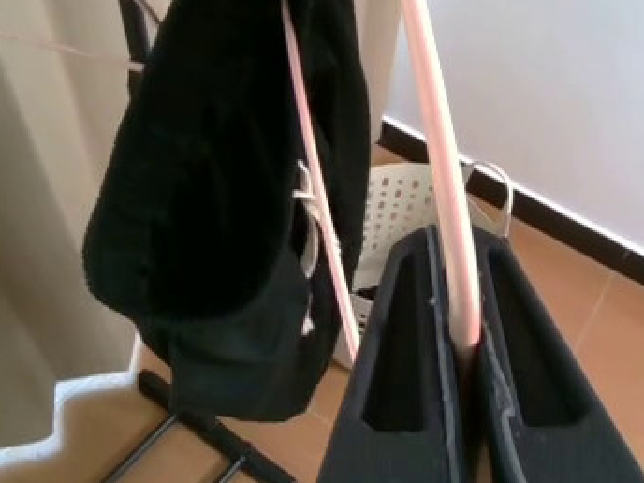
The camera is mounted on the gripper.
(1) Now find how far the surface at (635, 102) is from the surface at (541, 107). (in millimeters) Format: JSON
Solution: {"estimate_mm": 224}
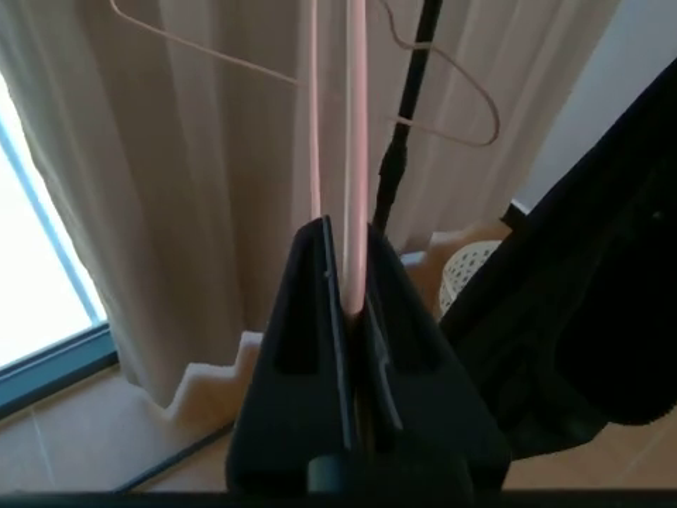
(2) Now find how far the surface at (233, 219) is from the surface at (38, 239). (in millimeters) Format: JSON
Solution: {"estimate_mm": 506}
